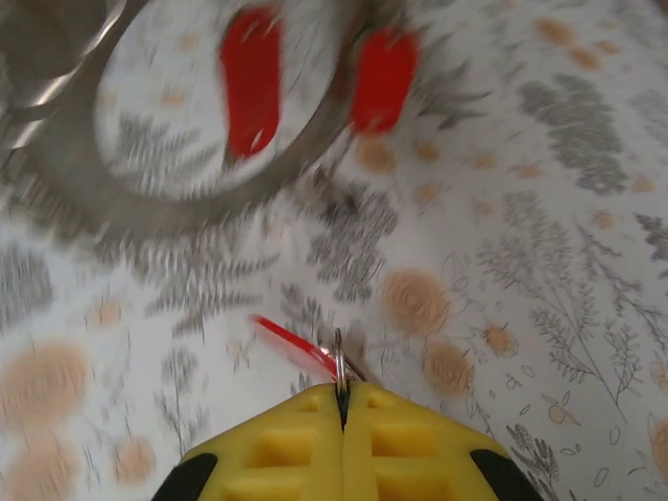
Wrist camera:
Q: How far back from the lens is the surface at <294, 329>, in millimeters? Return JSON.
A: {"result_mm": 221}
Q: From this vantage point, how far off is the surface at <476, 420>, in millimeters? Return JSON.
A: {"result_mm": 214}
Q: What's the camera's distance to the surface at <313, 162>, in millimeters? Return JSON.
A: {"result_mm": 274}
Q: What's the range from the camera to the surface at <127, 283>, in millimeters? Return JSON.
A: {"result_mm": 218}
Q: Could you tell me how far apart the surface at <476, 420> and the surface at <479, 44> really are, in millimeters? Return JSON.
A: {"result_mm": 316}
